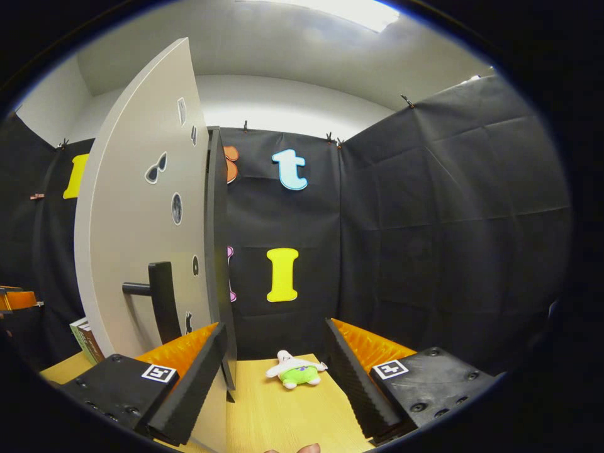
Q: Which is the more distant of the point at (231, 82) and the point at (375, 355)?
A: point at (231, 82)
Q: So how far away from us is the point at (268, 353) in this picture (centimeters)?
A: 94.7
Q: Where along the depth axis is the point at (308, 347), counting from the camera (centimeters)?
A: 105.0
